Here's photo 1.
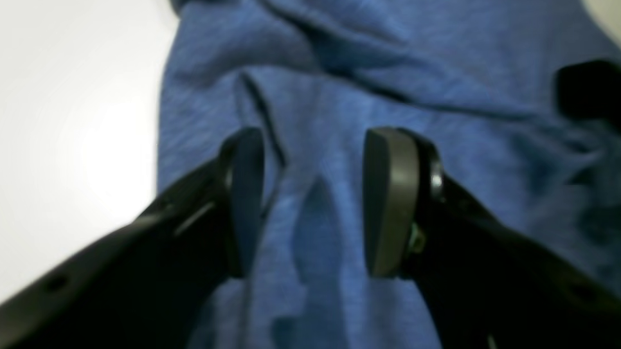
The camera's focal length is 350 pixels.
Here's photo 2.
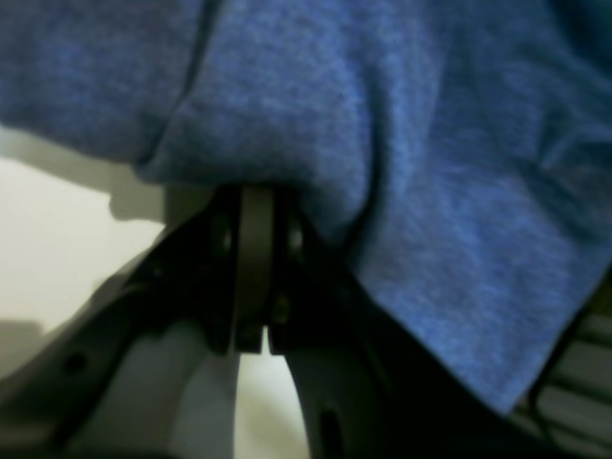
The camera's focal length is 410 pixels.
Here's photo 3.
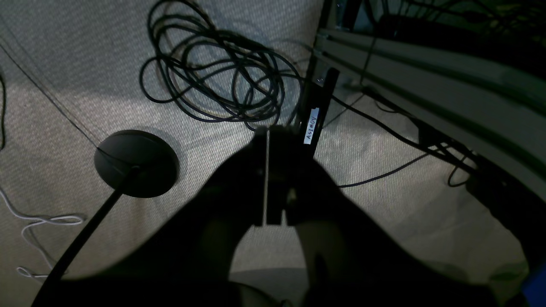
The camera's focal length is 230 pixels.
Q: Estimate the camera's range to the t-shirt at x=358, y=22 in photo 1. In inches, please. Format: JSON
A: {"value_in": 7.2}
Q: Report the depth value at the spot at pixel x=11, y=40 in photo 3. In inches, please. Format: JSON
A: {"value_in": 5.0}
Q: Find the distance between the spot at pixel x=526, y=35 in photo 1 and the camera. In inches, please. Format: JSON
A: {"value_in": 10.9}
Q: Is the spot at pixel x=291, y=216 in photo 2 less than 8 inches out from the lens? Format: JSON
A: {"value": true}
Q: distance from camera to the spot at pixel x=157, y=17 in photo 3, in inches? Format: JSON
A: {"value_in": 5.0}
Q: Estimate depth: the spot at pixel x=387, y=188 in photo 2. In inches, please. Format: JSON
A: {"value_in": 4.3}
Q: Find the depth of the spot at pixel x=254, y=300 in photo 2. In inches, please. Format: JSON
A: {"value_in": 3.8}
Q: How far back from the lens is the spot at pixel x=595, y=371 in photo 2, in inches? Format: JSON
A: {"value_in": 7.9}
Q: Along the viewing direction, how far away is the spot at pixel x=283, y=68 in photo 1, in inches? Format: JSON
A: {"value_in": 7.1}
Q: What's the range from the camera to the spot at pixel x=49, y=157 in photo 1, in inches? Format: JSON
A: {"value_in": 5.3}
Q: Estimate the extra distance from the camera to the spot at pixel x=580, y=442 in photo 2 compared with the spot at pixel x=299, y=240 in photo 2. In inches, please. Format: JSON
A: {"value_in": 4.0}
